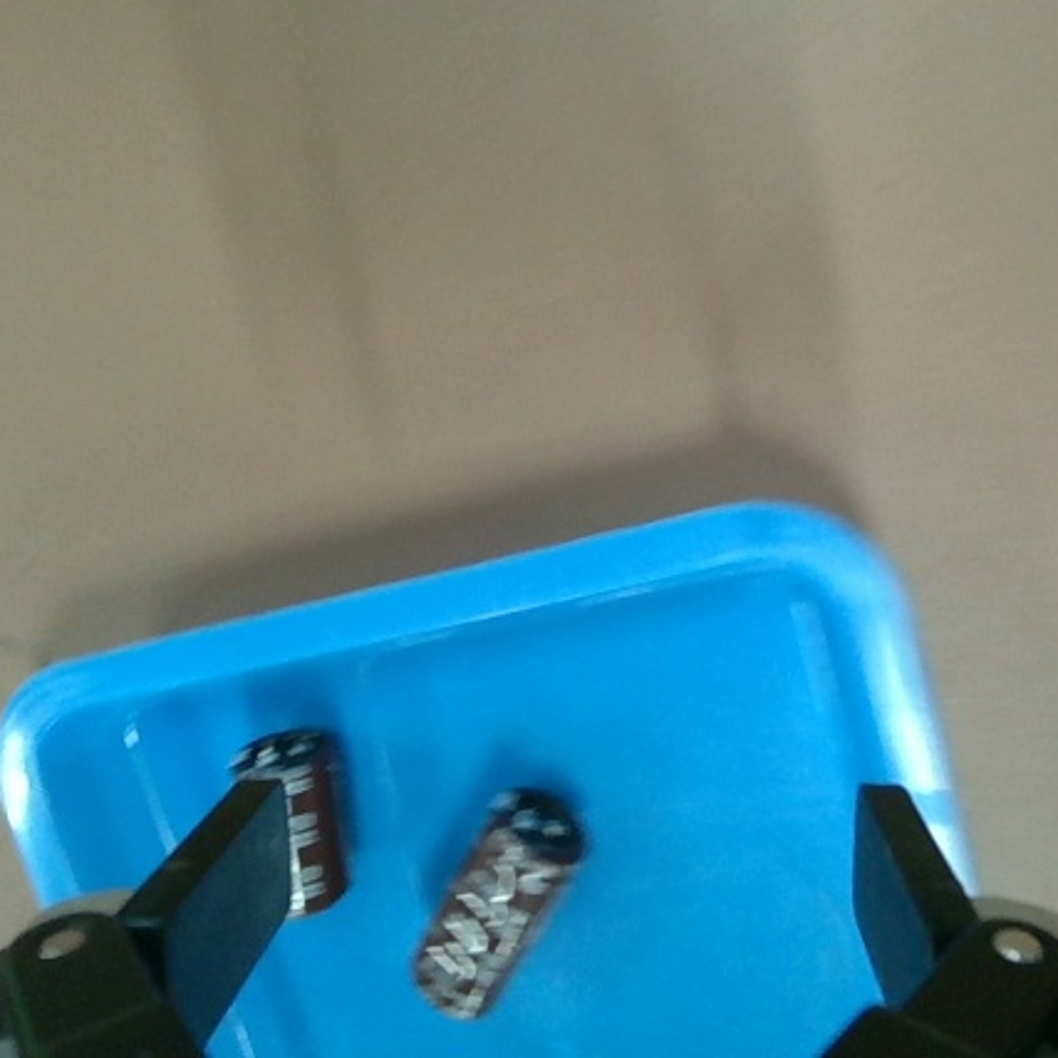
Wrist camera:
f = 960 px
Question: Edge to edge, how wide is the dark brown electrolytic capacitor at (521, 861)?
(a) 6.0 centimeters (b) 2.8 centimeters (c) 1.3 centimeters
Answer: b

Question: How long is the dark brown electrolytic capacitor at (521, 861) from one end to the other?
(a) 7.0 centimeters (b) 13.3 centimeters
Answer: a

Question: Give me the depth of the dark brown electrolytic capacitor at (521, 861).
(a) 26.7 centimeters (b) 48.6 centimeters
Answer: a

